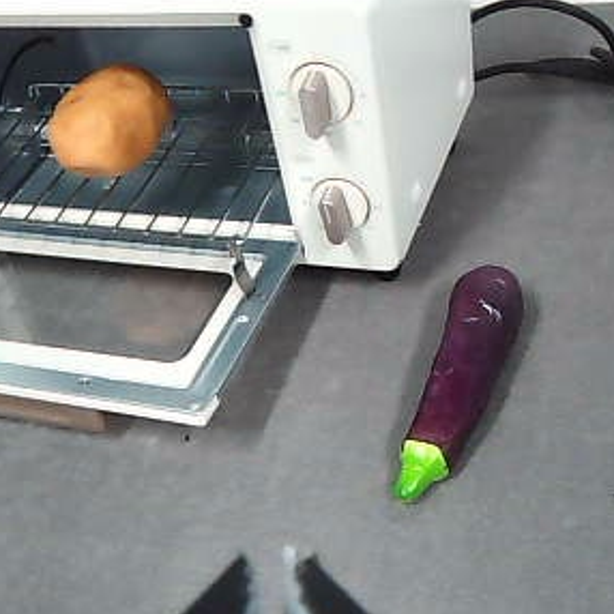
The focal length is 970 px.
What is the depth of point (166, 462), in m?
0.576
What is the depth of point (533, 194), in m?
0.681
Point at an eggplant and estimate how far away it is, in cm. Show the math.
Location: (481, 318)
Opposite edges: (427, 375), (490, 395)
Span in pixels = √((490 - 427)² + (395 - 375)²) = 66 px
Actual span ≈ 3.7 cm
Depth = focal length · actual span / span in pixels = 970 · 3.7 / 66 = 54.4 cm
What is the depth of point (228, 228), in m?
0.643
